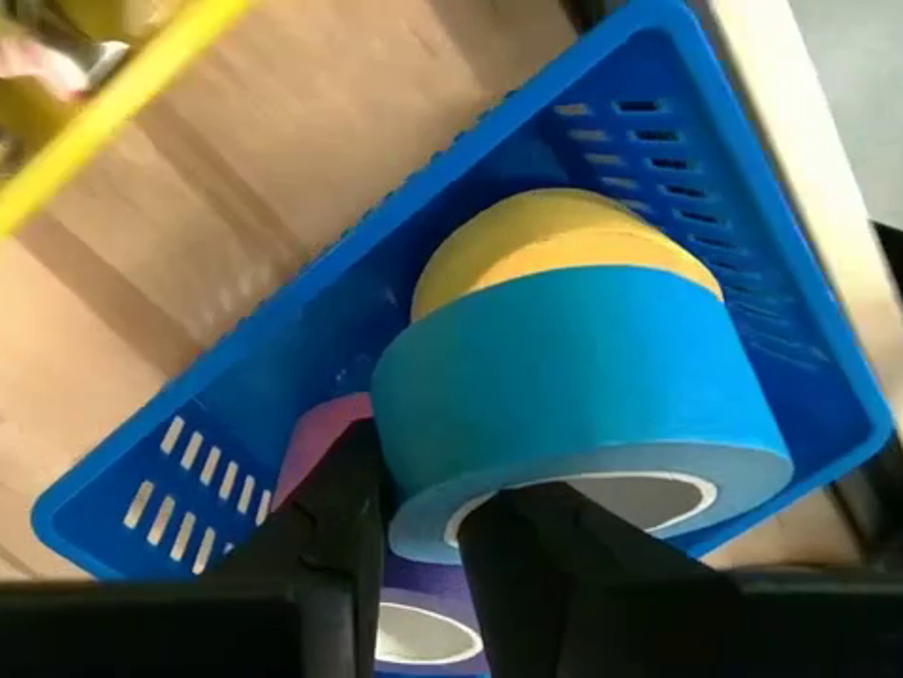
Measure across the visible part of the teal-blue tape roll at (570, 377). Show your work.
Physical size ≈ 5.5 cm
Edges: (381, 431), (758, 385)
Apparent size = sqrt((758 - 381)^2 + (431 - 385)^2) = 380 px
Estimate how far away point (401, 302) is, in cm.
16.9
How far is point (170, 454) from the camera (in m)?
0.157
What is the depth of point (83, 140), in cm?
9.0
